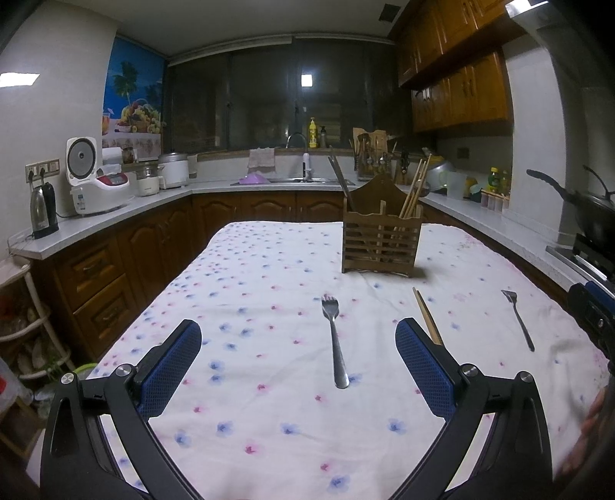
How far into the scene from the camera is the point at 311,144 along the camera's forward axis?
5.911 feet

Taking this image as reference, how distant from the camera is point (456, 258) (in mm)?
490

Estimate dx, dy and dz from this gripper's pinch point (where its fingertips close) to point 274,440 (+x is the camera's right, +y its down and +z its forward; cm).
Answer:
(-1.8, 12.2, 2.2)

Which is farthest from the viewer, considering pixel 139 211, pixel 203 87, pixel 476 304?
pixel 203 87

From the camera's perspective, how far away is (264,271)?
447mm

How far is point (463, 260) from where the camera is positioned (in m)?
0.48

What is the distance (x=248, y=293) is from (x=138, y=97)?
7.346 ft

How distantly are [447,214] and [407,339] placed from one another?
102.8 cm

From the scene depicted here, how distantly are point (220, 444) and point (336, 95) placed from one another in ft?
7.59

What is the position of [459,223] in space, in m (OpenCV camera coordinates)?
(0.655, -0.117, 0.787)

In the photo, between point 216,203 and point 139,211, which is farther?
point 216,203

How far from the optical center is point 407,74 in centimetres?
136.1

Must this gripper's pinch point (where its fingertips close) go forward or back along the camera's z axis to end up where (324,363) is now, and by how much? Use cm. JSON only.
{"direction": "forward", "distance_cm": 10.9}

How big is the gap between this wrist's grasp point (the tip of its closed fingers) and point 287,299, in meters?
0.23

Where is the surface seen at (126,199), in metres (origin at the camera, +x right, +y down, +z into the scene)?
(-0.897, -0.278, 0.997)

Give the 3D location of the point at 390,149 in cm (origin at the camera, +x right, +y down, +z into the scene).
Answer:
(83.2, -91.1, 184.2)

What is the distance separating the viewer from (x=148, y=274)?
1.07 metres

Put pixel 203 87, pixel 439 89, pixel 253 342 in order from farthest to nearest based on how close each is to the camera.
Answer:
pixel 203 87 → pixel 439 89 → pixel 253 342

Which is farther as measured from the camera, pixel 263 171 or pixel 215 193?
pixel 263 171

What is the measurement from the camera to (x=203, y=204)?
1491mm

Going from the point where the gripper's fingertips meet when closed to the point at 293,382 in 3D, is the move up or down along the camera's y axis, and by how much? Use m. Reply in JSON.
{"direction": "down", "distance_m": 0.097}

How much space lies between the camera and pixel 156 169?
1.36 m

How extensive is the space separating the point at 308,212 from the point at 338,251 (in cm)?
94.7

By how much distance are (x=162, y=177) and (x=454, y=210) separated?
5.780 feet

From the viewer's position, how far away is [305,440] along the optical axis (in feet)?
0.50

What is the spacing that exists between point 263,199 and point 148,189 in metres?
0.79

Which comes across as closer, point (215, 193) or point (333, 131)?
point (215, 193)
